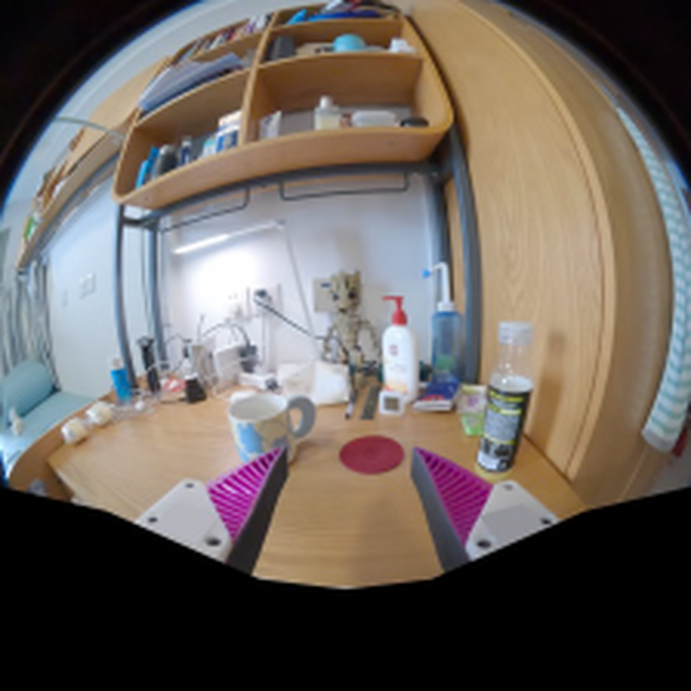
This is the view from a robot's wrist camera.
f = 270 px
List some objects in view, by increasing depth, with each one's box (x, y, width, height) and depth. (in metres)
- clear bottle with black label: [478, 321, 56, 151], 0.237 m
- blue and white mug: [228, 395, 87, 68], 0.297 m
- red round coaster: [339, 435, 65, 40], 0.348 m
- green packet: [460, 386, 27, 49], 0.450 m
- white pump bottle: [383, 296, 37, 105], 0.480 m
- blue plastic bottle: [423, 262, 43, 121], 0.520 m
- white tissue pack: [278, 361, 71, 43], 0.520 m
- clear bottle with black label: [182, 342, 25, 62], 0.548 m
- wooden Groot figurine: [324, 271, 55, 96], 0.579 m

